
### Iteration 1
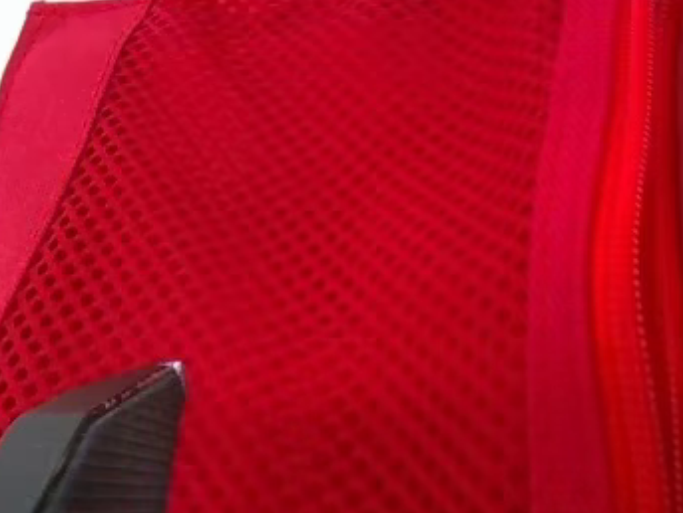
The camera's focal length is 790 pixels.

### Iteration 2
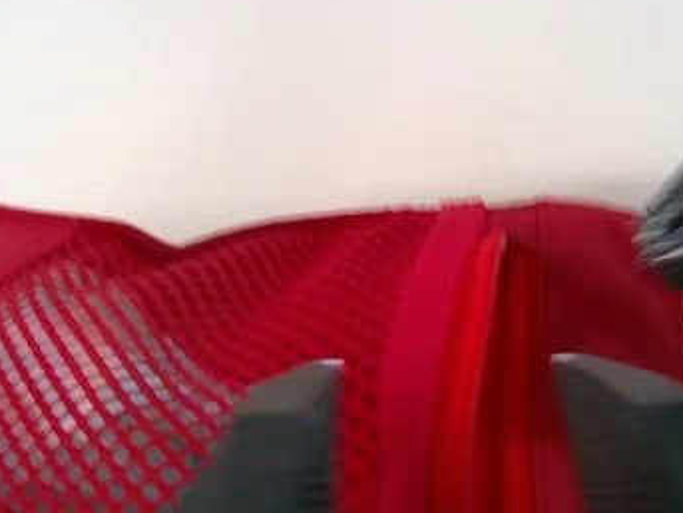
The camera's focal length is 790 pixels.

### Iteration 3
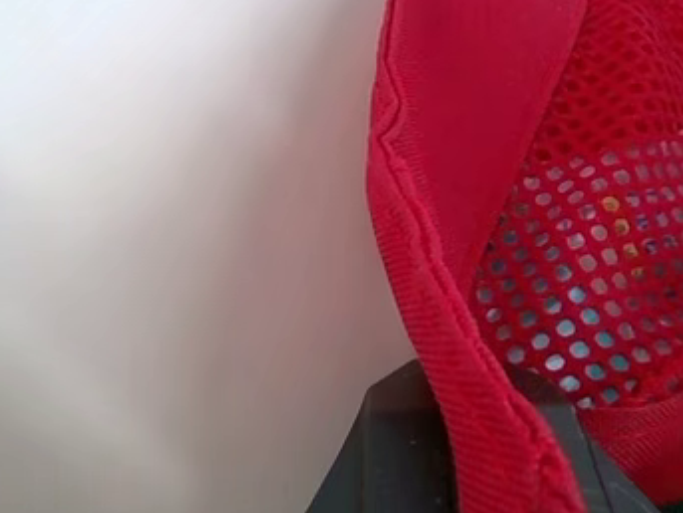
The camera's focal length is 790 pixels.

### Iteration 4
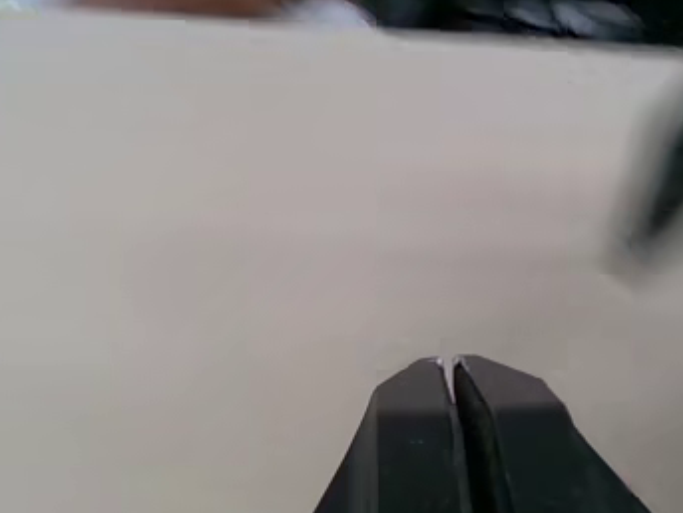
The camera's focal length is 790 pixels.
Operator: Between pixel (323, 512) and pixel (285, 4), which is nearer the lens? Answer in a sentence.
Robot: Pretty sure it's pixel (323, 512).
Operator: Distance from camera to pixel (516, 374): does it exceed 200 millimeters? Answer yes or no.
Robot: No.
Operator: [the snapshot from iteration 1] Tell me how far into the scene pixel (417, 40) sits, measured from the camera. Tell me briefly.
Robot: About 146 millimeters.
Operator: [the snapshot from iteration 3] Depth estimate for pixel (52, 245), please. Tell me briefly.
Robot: Maybe 87 millimeters.
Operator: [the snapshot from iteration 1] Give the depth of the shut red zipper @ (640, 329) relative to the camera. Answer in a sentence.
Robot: The camera is 97 millimeters from the shut red zipper @ (640, 329).
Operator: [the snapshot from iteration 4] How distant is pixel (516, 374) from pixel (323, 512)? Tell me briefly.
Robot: Close to 27 millimeters.
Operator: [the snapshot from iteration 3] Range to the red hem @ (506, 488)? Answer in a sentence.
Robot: It's 60 millimeters away.
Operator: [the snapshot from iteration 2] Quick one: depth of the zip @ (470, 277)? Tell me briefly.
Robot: About 142 millimeters.
